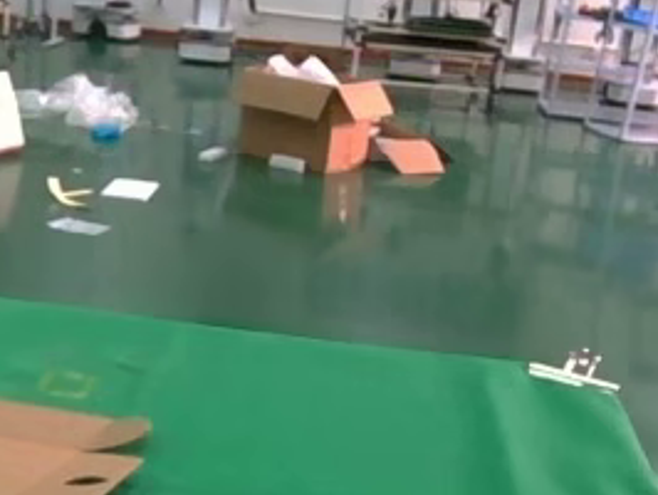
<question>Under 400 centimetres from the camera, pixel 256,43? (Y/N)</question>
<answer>N</answer>
